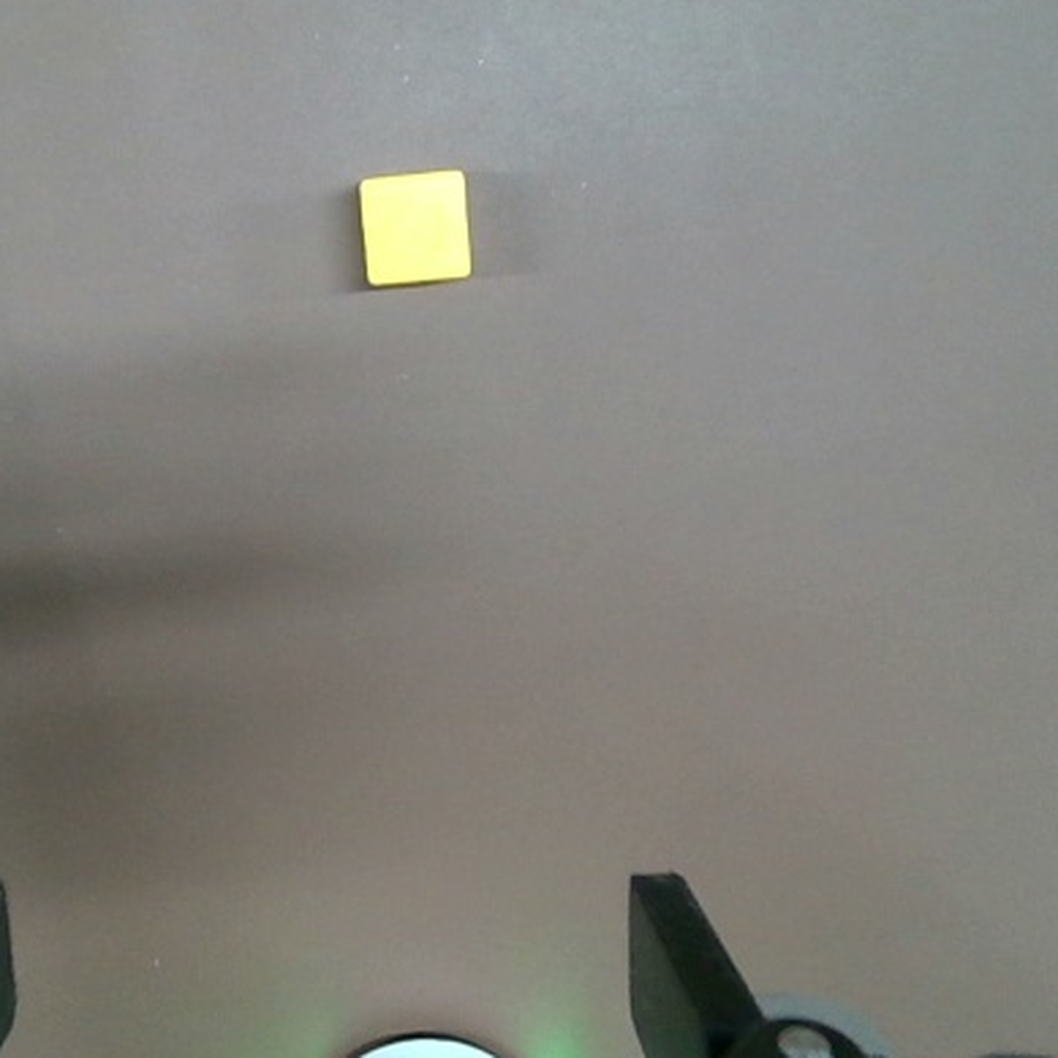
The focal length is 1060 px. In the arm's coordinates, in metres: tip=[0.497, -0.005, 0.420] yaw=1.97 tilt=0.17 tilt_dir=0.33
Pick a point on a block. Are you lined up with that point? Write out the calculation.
Block: at (412, 213)
Spot straight below the gripper: (371, 398)
Offset right in the image ≈ 0.022 m
Offset up in the image ≈ 0.097 m
Image right, in the arm's axes = (cos(yaw), sin(yaw)) = (cos(1.97), sin(1.97)) = (-0.389, 0.921)
Image up, in the arm's axes = (-sin(yaw), cos(yaw)) = (-0.921, -0.389)
Move = offset right · image right + offset up · image up = 0.022 · (-0.389, 0.921) + 0.097 · (-0.921, -0.389) = (-0.098, -0.017) m
Goal = tip + move = (0.497, -0.005) + (-0.098, -0.017) = (0.399, -0.022) m
Distance to move = √((-0.098)² + (-0.017)²) = 0.099 m
Lined up (within 0.02 m)? 0.099 ≥ 0.02, so no
